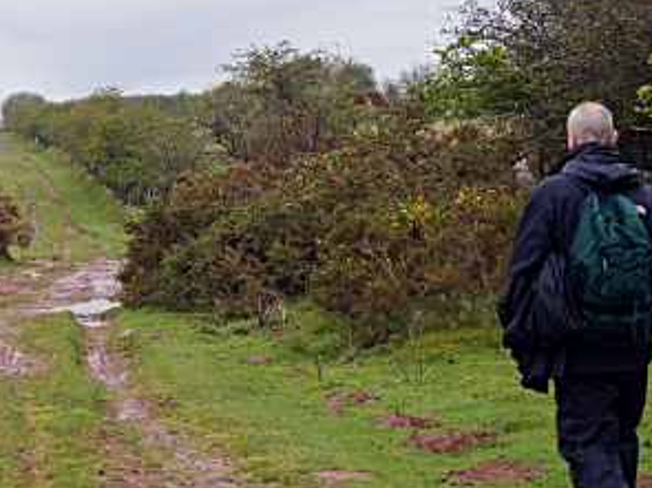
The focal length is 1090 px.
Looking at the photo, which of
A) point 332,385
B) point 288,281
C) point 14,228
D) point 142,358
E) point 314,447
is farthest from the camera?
point 14,228

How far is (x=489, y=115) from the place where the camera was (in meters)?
23.9

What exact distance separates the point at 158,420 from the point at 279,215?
32.5 ft

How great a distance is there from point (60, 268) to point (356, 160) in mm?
20560

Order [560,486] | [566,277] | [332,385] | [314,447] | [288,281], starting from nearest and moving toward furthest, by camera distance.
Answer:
[566,277], [560,486], [314,447], [332,385], [288,281]

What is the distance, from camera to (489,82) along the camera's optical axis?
2364 cm

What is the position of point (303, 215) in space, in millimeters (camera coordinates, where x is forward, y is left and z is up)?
(21697, 464, 576)

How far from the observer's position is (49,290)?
31759 millimetres

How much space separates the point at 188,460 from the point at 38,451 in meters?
1.49

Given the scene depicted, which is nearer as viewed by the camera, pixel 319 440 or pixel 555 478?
pixel 555 478

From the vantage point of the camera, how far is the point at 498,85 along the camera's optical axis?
2352 centimetres

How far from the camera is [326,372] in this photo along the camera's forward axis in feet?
52.7

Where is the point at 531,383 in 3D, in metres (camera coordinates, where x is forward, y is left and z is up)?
(6.27, -1.14, -0.78)

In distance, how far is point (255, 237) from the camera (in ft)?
73.6

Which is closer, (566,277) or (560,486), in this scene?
(566,277)

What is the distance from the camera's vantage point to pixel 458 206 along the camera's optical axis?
1880 centimetres

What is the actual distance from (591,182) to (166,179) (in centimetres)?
5262

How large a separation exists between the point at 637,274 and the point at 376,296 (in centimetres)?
1153

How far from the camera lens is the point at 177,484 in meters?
9.56

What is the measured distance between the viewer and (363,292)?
17.6 m

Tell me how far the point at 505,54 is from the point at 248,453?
14.8 meters

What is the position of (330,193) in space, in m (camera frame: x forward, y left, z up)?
(21.46, -0.06, 1.00)

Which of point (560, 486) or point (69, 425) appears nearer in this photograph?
point (560, 486)
